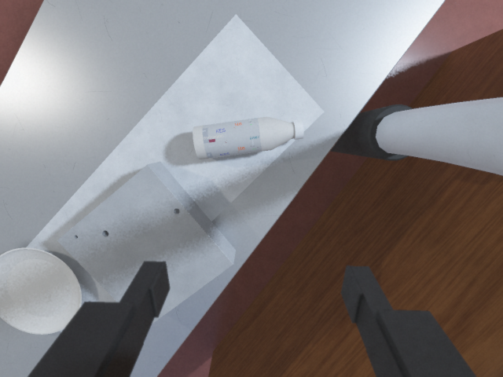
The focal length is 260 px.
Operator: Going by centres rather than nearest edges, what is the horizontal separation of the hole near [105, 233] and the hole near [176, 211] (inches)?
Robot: 4.8 inches
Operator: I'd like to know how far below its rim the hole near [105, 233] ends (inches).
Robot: 0.5 inches
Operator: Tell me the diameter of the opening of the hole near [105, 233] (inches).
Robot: 0.4 inches
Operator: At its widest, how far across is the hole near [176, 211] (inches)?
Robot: 0.4 inches
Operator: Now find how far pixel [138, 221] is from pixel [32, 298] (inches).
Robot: 11.8 inches
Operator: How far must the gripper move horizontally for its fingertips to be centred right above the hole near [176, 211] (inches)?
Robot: 5.1 inches
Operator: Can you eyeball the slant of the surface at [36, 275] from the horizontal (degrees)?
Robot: 0 degrees
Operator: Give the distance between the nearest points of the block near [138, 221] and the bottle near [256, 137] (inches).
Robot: 2.4 inches
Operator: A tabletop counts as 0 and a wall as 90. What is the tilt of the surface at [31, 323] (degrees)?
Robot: 24 degrees
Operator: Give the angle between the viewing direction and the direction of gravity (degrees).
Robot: 11 degrees
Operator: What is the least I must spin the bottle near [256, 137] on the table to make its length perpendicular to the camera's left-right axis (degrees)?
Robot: 81 degrees
